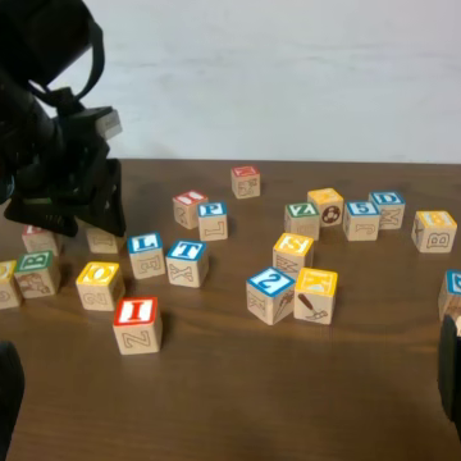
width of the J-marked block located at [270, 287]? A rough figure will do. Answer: approx. 4 centimeters
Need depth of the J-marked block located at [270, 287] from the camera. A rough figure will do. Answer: approx. 32 centimeters
